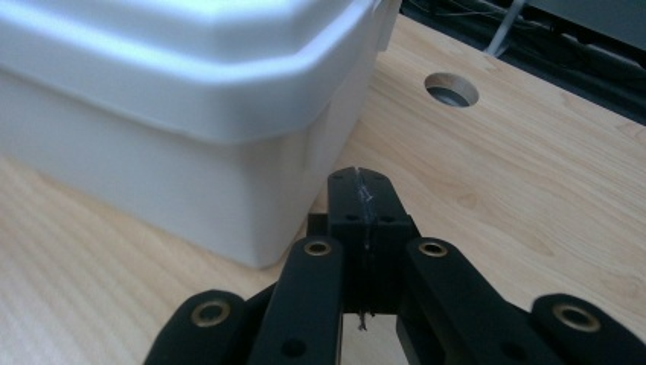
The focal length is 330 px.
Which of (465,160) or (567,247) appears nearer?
(567,247)

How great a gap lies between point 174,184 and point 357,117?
0.475ft

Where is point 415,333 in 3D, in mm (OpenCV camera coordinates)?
(21, 34, 73)

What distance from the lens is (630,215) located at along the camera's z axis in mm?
233

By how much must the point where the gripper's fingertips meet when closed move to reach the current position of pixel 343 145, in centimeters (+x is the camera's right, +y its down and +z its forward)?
(0.6, -3.3, 12.9)

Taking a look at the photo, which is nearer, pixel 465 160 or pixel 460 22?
pixel 465 160

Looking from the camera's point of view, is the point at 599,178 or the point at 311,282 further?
the point at 599,178

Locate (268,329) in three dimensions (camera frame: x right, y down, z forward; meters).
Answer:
(-0.008, 0.023, 0.052)

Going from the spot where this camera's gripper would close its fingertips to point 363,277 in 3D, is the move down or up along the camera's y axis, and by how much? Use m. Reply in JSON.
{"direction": "down", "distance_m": 0.017}

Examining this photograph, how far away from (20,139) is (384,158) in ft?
0.70

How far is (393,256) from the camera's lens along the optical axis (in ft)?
0.26

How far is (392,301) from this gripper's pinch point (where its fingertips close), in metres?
0.04

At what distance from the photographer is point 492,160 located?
25.1 cm

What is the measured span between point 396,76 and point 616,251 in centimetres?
20.8

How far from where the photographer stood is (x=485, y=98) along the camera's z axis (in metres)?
0.30

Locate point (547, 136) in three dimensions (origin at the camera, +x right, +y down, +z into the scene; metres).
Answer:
(0.188, -0.038, 0.275)

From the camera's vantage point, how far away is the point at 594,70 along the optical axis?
1.49 m

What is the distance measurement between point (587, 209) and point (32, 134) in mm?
341

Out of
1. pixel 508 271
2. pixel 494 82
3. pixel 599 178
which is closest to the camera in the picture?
pixel 508 271

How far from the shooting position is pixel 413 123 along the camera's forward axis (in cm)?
26.6

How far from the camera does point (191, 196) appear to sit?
14.5cm

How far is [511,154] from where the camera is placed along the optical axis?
0.26 m

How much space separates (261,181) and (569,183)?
0.24 metres

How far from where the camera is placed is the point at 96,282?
16.8 centimetres

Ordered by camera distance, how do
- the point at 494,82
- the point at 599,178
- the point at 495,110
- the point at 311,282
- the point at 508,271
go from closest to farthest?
the point at 311,282 → the point at 508,271 → the point at 599,178 → the point at 495,110 → the point at 494,82

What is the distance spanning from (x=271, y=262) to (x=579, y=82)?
1.75 metres

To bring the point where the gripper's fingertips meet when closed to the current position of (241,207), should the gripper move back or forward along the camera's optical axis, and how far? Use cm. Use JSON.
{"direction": "forward", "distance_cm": 2.3}
